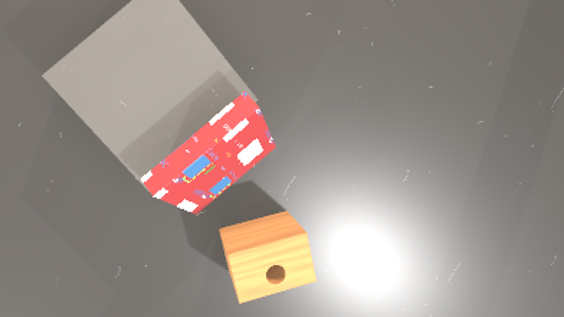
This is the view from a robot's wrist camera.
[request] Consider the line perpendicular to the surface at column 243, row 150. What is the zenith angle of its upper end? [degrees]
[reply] 59
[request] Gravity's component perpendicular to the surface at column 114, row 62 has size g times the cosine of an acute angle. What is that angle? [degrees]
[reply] 0
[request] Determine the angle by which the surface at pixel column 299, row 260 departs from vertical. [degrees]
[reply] 90
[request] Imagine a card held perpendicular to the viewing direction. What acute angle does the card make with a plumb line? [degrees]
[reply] 73
